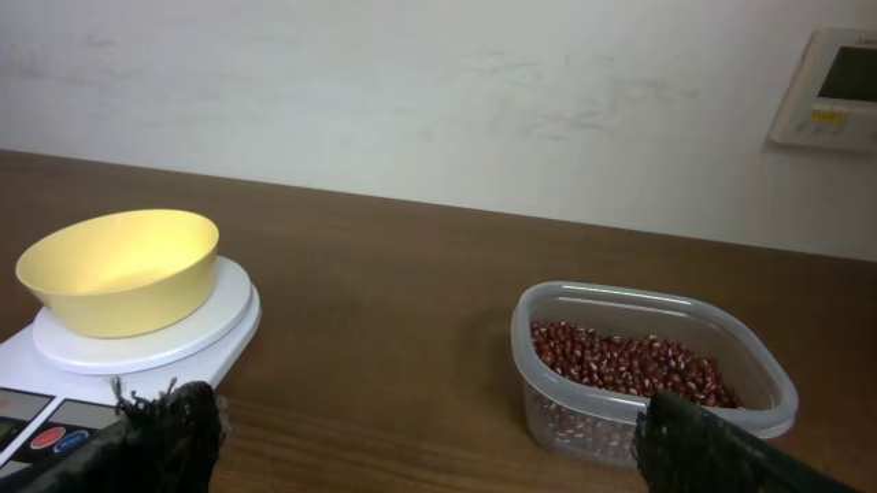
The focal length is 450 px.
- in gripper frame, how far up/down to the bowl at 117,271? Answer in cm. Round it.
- down: 9cm
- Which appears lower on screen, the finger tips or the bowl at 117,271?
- the finger tips
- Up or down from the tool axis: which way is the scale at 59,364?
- down
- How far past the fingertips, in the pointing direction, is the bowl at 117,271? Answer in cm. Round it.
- 24cm
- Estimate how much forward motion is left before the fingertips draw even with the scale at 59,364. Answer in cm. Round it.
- 15cm
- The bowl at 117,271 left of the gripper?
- yes
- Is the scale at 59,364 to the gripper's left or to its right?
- left
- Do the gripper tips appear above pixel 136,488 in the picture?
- yes
